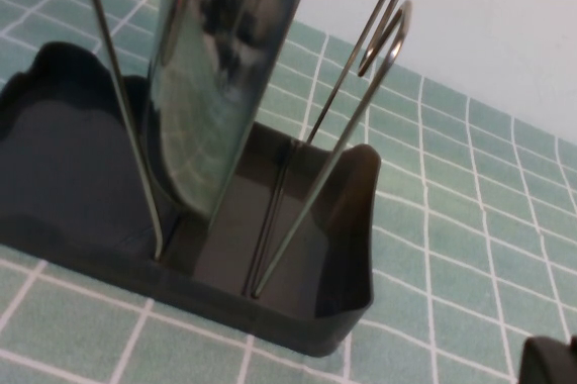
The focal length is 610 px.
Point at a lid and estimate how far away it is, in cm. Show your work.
Pixel: (217, 82)
Edges: (154, 49), (264, 91)
Size in the image = sqrt((264 - 154)^2 + (91 - 49)^2) = 118 px
True size ≈ 3.7 cm
Depth = focal length * true size / size in the image = 610 * 3.7 / 118 = 19.1 cm
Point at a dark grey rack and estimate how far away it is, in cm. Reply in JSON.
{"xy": [62, 164], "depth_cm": 32.2}
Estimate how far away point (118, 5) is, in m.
0.460
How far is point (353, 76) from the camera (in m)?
0.525
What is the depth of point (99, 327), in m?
0.262
